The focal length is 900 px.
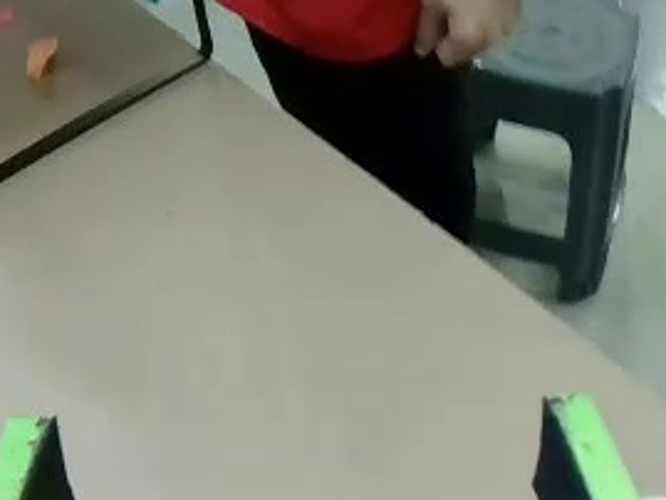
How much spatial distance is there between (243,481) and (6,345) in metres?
0.14

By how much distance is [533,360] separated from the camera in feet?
1.32

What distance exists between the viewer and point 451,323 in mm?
419

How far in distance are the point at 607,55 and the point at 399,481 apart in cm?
101.7

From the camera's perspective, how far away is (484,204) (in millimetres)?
1549

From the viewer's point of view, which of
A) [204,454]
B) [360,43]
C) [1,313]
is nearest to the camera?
[204,454]

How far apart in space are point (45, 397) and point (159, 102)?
21.0 centimetres

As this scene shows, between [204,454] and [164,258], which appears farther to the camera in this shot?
[164,258]

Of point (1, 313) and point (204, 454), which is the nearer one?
point (204, 454)

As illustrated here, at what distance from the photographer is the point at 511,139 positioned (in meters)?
1.64

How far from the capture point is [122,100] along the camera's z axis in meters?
0.53

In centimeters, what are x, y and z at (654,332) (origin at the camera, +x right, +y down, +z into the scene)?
(53.6, 14.3, 142.1)

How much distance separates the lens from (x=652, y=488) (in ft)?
1.17

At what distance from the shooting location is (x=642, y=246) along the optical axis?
154.1cm

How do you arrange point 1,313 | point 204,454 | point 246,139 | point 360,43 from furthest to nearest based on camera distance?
point 360,43 → point 246,139 → point 1,313 → point 204,454

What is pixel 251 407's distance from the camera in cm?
39.3

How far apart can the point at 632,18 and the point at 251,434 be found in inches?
44.42

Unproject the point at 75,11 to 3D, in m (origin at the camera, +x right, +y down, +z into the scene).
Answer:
(-0.184, -0.170, 0.604)

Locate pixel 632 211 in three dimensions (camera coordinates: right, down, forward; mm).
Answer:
(555, -64, 1589)

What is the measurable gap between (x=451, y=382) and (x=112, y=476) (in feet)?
0.51

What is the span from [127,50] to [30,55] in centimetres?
6.8

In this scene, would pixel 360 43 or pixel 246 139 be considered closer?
pixel 246 139

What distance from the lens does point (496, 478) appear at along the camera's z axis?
0.36 metres
